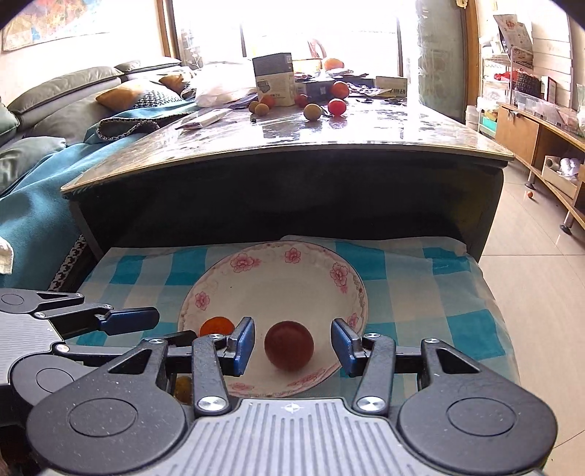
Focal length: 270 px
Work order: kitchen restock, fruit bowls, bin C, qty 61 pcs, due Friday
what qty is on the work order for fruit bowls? 61 pcs
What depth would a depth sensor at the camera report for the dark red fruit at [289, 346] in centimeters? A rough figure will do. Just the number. 21
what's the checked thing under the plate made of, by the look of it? It looks like woven fabric.
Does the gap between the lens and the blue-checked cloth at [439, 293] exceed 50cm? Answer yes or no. No
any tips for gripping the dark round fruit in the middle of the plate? Light grip, avoid bruising it
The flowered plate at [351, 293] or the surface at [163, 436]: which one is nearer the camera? surface at [163, 436]
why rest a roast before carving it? Resting lets the meat hold on to more of its juices when it's cut.
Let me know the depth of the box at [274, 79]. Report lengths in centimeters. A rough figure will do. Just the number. 50
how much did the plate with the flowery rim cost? Can't tell its price from a photo
